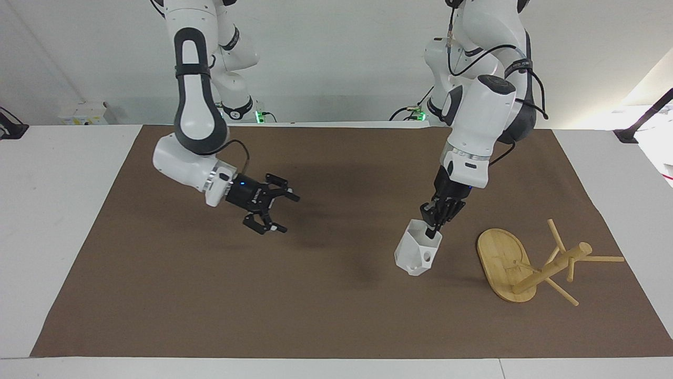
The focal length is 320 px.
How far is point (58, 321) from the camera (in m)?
0.811
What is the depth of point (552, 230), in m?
0.707
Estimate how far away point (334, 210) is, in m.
1.029
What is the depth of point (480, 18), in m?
0.696
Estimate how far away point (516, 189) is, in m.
1.083
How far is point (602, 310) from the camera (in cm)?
86.4
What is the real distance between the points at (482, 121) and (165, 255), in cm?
88.5
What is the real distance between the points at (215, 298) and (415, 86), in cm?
153.3
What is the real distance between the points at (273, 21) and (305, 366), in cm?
143.6
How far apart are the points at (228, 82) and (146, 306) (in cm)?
77.6
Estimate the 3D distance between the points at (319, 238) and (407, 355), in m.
0.383
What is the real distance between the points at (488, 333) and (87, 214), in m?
1.204
